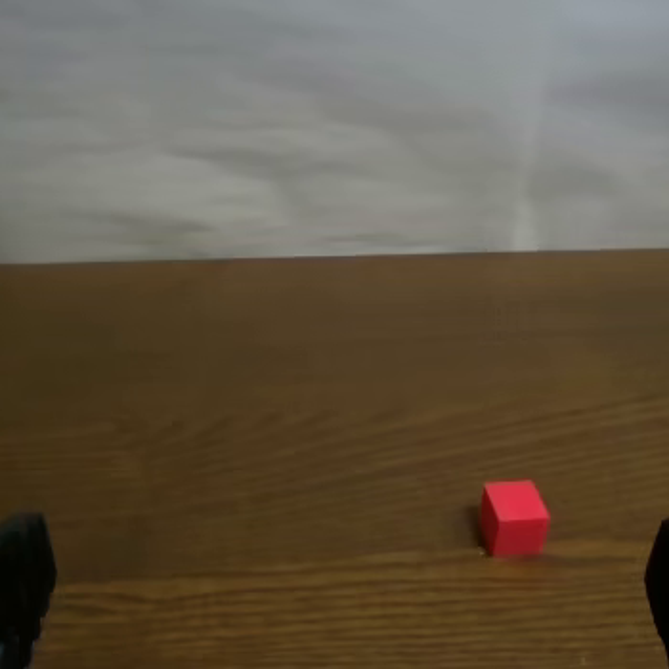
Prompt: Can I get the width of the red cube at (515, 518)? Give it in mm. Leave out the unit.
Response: 34

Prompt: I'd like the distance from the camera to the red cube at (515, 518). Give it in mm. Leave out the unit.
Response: 303

